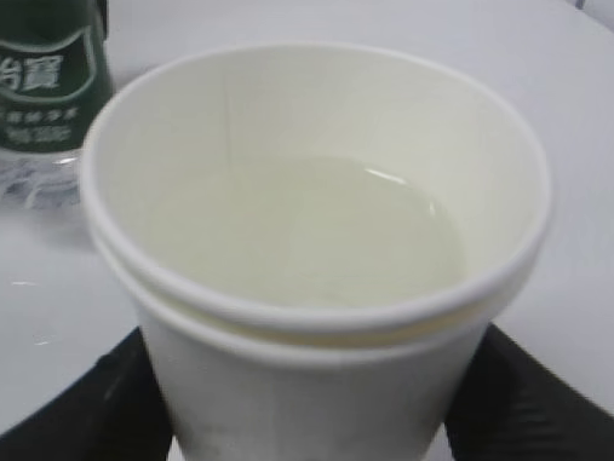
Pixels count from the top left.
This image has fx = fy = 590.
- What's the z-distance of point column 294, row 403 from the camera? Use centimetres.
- 7.9 centimetres
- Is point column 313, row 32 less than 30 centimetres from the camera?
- No
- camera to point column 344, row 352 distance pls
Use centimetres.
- 7.2 centimetres
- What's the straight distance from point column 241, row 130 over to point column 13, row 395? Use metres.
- 0.141 metres
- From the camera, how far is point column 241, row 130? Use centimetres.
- 11.9 centimetres
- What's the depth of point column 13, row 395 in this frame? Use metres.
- 0.202 metres
